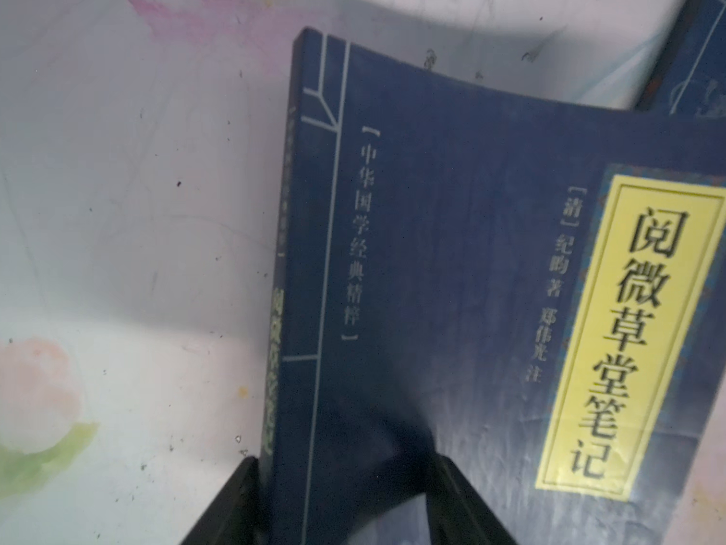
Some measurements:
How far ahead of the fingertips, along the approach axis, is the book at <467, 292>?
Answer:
1.9 centimetres
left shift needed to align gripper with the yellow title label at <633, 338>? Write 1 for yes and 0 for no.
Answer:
0
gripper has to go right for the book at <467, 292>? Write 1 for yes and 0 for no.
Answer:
1
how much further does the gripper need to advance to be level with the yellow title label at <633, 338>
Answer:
1.4 centimetres
